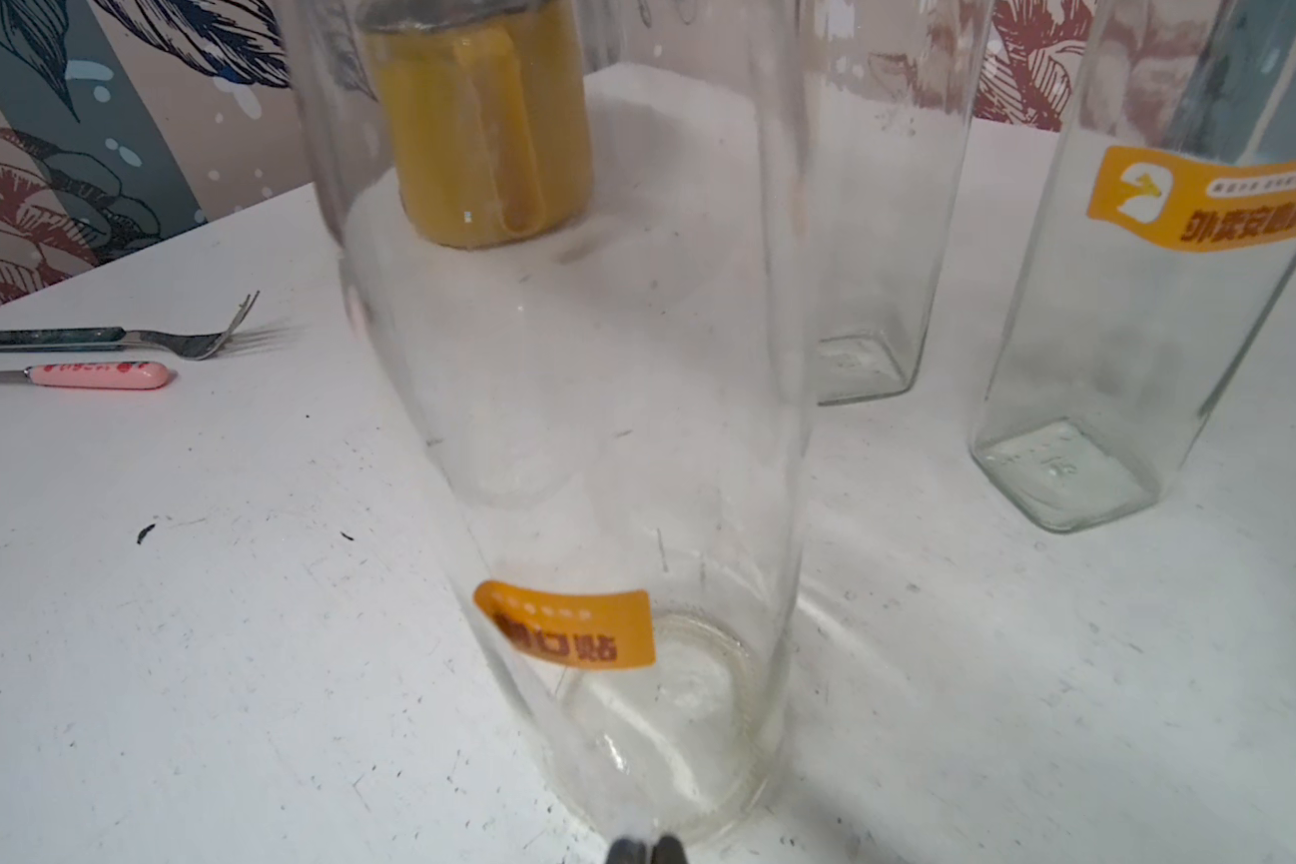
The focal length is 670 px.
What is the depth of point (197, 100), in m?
0.548
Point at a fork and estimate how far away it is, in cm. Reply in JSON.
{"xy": [194, 348], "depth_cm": 39.0}
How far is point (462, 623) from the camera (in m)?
0.245
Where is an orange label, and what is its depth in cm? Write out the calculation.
Position in the image: (1179, 202)
Edge pixels: (1224, 248), (1225, 166)
Size in the image = √((1225 - 1224)² + (248 - 166)²) = 82 px
Real size ≈ 2.0 cm
Distance from the camera = focal length · real size / size in the image = 670 · 2.0 / 82 = 16.3 cm
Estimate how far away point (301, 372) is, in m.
0.369
